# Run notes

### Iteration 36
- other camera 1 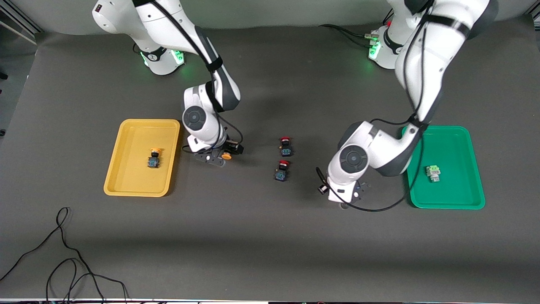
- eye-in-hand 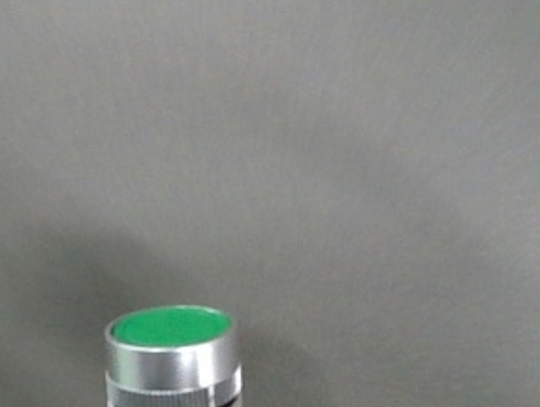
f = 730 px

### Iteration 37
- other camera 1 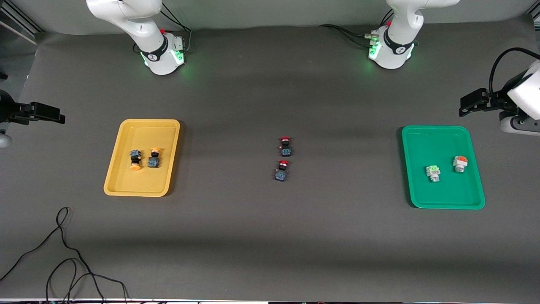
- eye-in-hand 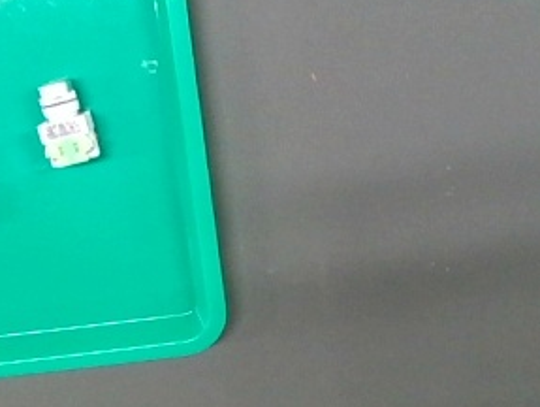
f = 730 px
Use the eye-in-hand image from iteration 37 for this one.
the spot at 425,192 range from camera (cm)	60.2
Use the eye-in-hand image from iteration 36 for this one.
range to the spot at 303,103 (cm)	19.6
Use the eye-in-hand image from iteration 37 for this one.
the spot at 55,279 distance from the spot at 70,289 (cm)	1.5
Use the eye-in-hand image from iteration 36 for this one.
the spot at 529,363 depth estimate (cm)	20.9
